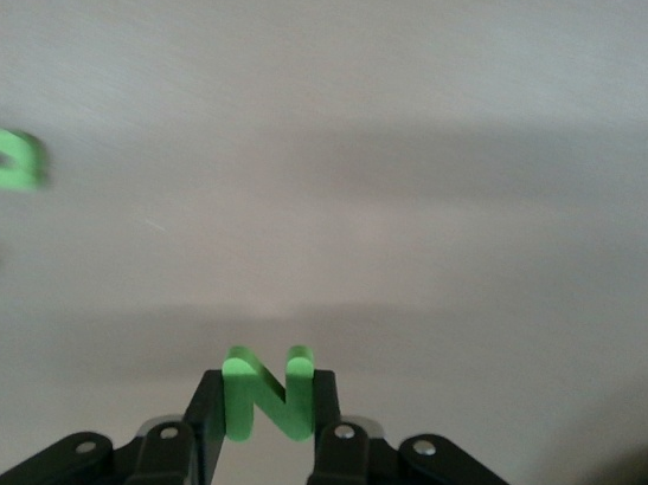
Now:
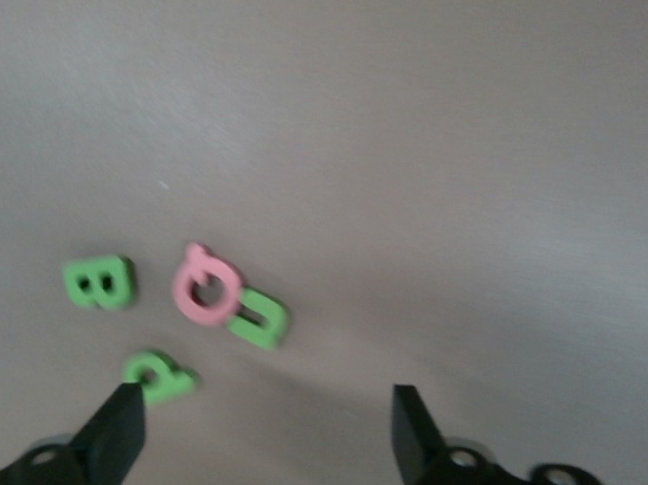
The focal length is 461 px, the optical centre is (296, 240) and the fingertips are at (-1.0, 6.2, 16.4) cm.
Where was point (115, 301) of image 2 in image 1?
out of view
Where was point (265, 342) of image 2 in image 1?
[23, 182]
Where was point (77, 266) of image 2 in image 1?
out of view
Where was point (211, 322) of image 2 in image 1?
out of view
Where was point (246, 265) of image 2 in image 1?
out of view
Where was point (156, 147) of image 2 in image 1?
out of view
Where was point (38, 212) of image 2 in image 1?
out of view
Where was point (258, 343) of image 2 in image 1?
[17, 187]
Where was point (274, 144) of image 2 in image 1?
out of view
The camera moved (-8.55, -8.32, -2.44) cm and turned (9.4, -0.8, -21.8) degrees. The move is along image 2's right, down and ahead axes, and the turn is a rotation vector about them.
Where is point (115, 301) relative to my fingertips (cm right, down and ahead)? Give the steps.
Match in image 1: out of view, so can't triangulate
Depth by eye ≈ 22.4 cm
Right of the camera = (x - centre x) × depth / focal length = (115 - 296) × 22.4 / 461 = -8.8 cm
Down from the camera = (y - centre y) × depth / focal length = (301 - 240) × 22.4 / 461 = 3.0 cm
Offset = (right, down, depth) - fingertips = (-8.8, 3.0, 22.4) - (-1.0, 6.2, 16.4) = (-7.8, -3.2, 6.0) cm
If I closed now, would that point be between the fingertips? no
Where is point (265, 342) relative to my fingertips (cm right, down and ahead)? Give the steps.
Match in image 1: (23, 182)
Lens distortion: small
With the camera's turn undone = (23, 182) rotated by (-9.4, 0.8, 21.8) degrees = (64, 163)
Shift in x = 64 - 265 = -201 px
Pixels from centre = 64 - 296 = -232 px
Depth = (focal length × move right - pixels from centre × move ahead) / shift = (461 × (-8.55) - (-232) × (-2.44)) / (-201) = (-3941.55 - 566.08) / (-201) = -4507.63 / (-201) = 22.4 cm
Right of the camera = (x - centre x) × depth / focal length = (265 - 296) × 22.4 / 461 = -1.5 cm
Down from the camera = (y - centre y) × depth / focal length = (342 - 240) × 22.4 / 461 = 5.0 cm
Offset = (right, down, depth) - fingertips = (-1.5, 5.0, 22.4) - (-1.0, 6.2, 16.4) = (-0.5, -1.2, 6.0) cm
If I closed now, would that point be between the fingertips? no
